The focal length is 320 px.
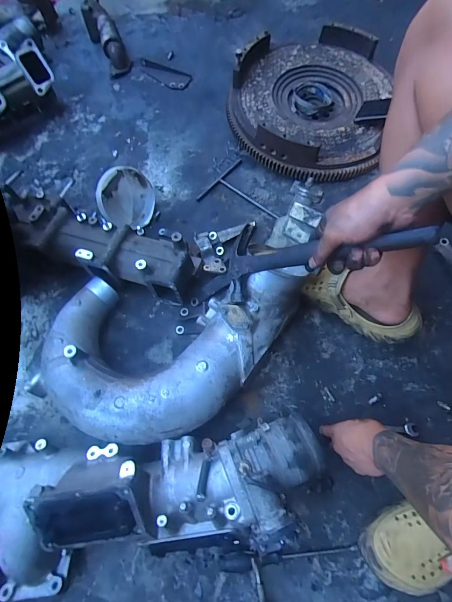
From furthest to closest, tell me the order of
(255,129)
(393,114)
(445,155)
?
(255,129) → (393,114) → (445,155)

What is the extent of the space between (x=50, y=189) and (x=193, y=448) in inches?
30.21

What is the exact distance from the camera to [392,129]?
0.402 metres

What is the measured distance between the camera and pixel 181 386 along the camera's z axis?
0.526m

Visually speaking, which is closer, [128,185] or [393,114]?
[393,114]

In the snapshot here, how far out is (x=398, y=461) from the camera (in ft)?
1.310

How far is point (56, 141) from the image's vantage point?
0.906 meters

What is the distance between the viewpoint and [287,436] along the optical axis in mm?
500

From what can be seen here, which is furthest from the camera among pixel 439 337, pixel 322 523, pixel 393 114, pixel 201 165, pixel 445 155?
pixel 201 165

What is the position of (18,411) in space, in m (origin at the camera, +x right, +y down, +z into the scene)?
(-0.438, 0.234, 0.665)

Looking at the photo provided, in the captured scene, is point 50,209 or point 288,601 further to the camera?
point 50,209

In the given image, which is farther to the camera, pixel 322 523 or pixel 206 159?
pixel 206 159

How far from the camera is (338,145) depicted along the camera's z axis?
2.629 ft

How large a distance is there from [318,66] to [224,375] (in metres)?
0.913

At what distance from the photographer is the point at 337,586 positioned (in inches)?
21.03

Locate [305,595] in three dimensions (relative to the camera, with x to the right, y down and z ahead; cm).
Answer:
(13.5, 50.0, 53.5)

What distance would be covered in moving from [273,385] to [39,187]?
0.802 meters

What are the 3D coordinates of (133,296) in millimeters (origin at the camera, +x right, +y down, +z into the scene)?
(-221, -11, 751)

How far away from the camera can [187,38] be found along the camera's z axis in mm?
1047

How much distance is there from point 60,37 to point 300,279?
1.182 m

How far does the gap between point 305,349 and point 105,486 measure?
0.449 metres

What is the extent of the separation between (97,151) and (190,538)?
943 mm

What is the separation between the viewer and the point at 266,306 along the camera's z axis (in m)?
0.559
